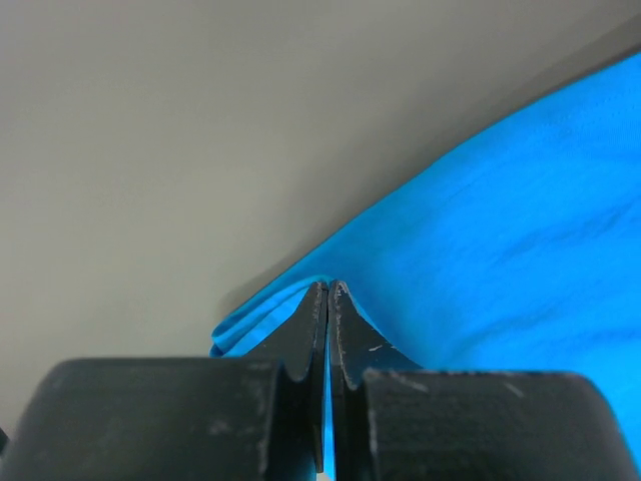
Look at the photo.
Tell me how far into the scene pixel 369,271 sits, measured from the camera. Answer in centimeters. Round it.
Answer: 19cm
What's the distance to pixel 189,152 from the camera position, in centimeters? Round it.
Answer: 19cm
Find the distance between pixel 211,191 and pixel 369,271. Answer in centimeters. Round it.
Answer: 9cm
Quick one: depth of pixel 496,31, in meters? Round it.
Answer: 0.17m
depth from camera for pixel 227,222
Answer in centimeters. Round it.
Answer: 20cm
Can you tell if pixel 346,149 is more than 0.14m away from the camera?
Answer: yes
